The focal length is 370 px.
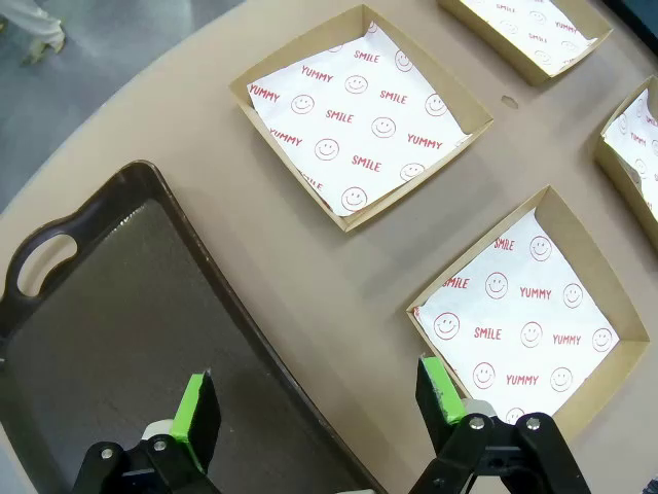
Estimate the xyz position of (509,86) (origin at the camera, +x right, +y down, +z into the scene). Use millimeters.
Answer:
(156, -139, 263)

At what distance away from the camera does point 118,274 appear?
0.26m

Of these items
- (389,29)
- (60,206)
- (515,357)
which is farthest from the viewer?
(60,206)

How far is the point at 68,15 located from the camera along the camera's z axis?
1.24 metres

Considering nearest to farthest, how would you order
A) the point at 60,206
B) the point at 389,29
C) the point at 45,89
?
1. the point at 389,29
2. the point at 60,206
3. the point at 45,89

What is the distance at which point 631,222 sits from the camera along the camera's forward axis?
0.769 ft

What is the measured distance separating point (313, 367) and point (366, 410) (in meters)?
0.05

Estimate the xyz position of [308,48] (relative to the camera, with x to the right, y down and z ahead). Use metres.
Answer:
(-0.011, -0.163, 0.267)

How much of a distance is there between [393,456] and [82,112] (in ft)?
4.79

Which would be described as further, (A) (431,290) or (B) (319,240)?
(B) (319,240)

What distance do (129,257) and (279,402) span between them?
6.26 inches

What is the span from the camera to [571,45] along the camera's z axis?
0.26 metres

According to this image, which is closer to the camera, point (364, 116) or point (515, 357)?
point (515, 357)

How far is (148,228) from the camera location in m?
0.27

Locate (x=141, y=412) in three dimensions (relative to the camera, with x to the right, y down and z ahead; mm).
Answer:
(-138, 120, 244)

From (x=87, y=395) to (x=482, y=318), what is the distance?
0.31 m

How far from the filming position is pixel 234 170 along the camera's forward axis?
271mm

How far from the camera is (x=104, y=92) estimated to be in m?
1.12

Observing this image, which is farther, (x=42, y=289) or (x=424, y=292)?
(x=42, y=289)

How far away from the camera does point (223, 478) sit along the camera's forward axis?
0.23m

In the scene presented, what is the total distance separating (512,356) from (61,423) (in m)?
0.37

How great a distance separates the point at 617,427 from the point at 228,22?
1.628ft

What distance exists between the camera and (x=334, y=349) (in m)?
0.24
